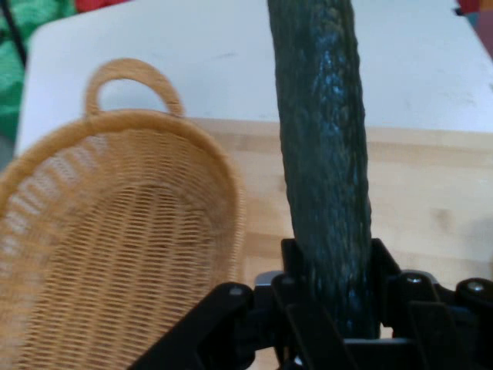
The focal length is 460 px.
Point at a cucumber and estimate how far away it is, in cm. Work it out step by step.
Pixel: (324, 155)
Endpoints: (284, 172), (367, 164)
Apparent size = √((367 - 284)² + (172 - 164)²) = 83 px
True size ≈ 2.8 cm
Depth = focal length × true size / apparent size = 460 × 2.8 / 83 = 15.5 cm
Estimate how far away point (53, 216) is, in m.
0.521
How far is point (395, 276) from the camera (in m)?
0.141
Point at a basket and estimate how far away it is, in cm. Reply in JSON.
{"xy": [108, 253], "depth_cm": 47.7}
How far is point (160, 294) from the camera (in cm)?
44.0
